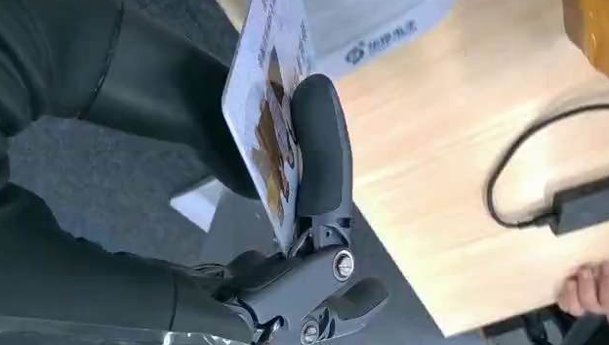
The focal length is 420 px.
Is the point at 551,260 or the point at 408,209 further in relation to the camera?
the point at 551,260

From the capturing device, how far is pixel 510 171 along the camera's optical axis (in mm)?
334

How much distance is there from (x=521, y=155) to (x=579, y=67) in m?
0.08

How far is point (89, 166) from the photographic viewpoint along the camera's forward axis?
120.7cm

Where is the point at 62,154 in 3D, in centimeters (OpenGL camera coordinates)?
(-67.2, 4.8, -116.4)

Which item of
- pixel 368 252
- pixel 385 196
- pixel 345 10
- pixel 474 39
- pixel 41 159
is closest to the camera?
pixel 345 10

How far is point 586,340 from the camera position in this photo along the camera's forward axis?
2.796ft

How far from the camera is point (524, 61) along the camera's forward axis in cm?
25.9

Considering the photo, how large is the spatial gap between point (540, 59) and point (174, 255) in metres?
1.50

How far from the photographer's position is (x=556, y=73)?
0.27 metres

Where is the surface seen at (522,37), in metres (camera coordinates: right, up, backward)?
(0.127, 0.078, -0.247)

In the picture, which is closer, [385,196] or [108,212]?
[385,196]

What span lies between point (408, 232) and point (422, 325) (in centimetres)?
223.4

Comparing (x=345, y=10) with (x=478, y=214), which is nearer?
(x=345, y=10)

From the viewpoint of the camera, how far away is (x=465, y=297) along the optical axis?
0.48 metres

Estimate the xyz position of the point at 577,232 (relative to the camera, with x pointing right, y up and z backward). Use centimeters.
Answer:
(26.8, -5.9, -41.2)

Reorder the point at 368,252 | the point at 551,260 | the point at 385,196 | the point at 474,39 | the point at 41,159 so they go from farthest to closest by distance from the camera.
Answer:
the point at 368,252
the point at 41,159
the point at 551,260
the point at 385,196
the point at 474,39

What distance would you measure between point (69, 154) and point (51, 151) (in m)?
0.05

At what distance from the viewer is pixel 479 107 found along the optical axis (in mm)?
281

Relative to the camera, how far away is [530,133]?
0.985ft

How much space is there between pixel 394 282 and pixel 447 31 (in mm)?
1848

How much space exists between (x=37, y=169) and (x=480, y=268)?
47.63 inches

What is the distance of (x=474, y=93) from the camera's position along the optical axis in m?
0.27
